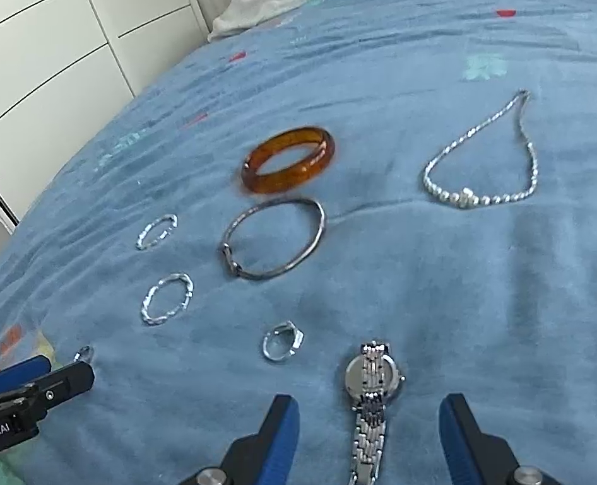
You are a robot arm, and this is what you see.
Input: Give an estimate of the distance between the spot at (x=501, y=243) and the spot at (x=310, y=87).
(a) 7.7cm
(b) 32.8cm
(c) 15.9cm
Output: b
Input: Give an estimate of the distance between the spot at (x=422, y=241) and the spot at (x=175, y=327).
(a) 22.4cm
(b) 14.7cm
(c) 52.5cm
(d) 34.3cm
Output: b
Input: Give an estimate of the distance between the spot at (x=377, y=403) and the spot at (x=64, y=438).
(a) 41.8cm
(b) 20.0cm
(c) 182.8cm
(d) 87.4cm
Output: b
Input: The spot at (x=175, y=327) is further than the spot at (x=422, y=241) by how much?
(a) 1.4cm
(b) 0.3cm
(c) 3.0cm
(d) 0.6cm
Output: c
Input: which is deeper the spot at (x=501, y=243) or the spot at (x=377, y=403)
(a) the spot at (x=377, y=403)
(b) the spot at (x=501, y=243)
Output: b
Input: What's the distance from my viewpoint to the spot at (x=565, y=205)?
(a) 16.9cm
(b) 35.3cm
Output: a
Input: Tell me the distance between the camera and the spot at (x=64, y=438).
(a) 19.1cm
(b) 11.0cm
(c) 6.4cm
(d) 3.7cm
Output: a
